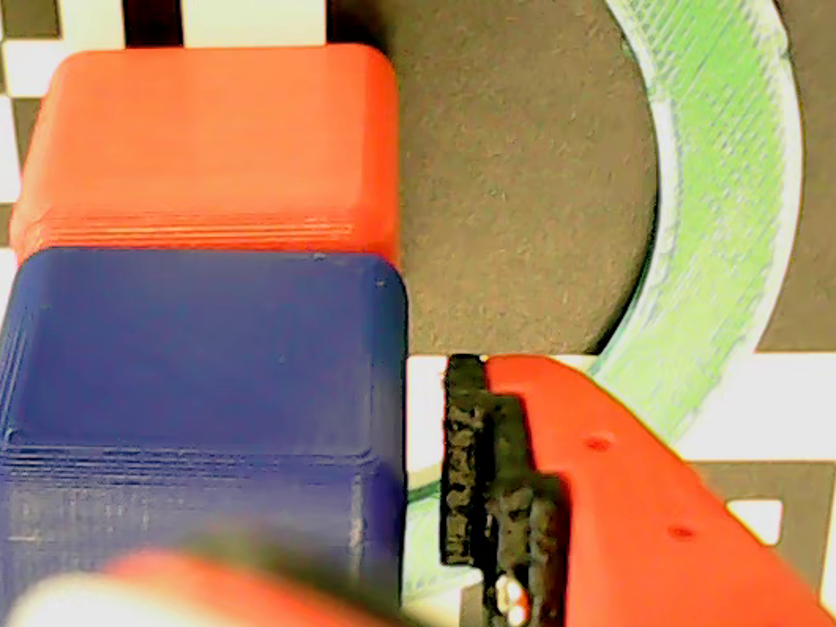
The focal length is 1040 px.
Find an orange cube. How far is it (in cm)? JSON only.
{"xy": [242, 149], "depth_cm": 7.0}
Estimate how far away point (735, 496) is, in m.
0.10
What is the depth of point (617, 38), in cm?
7.9
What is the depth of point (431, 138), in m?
0.08
